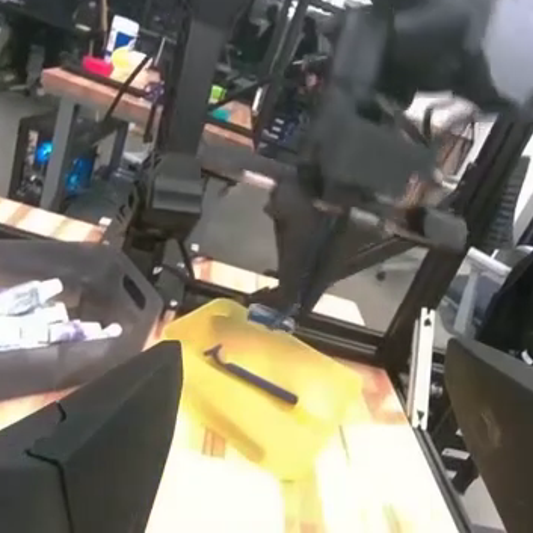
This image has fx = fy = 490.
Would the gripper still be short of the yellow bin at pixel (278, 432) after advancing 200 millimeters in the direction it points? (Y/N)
Y
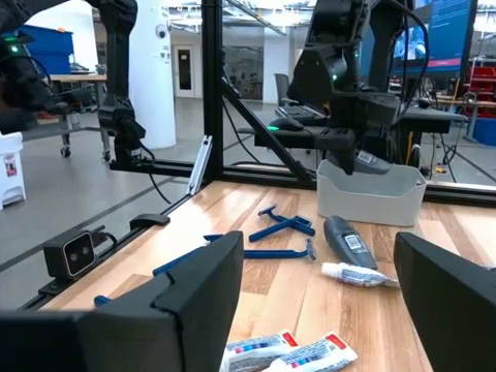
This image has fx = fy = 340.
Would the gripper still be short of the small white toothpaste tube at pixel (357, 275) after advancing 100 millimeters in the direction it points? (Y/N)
Y
